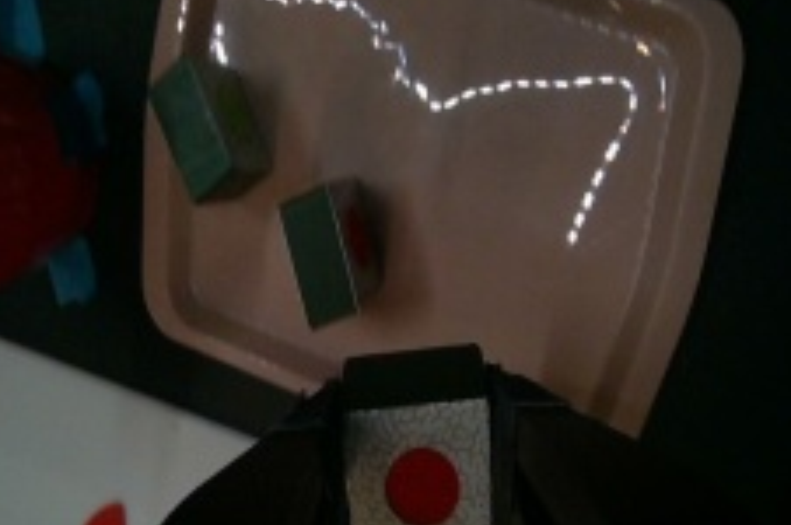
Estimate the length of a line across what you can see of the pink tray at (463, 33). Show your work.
True size ≈ 20.7 cm
Edges: (147, 111), (717, 206)
Size in the image = √((717 − 147)² + (206 − 111)²) = 578 px
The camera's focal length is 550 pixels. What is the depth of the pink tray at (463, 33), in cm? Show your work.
Distance = focal length × true size ÷ size in the image = 550 × 20.7 ÷ 578 = 19.7 cm
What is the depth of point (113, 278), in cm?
25.5
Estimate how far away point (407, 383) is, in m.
0.133
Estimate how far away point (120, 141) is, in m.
0.243
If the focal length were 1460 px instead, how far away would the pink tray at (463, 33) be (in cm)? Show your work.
Distance = focal length × true size ÷ size in the image = 1460 × 20.7 ÷ 578 = 52.3 cm
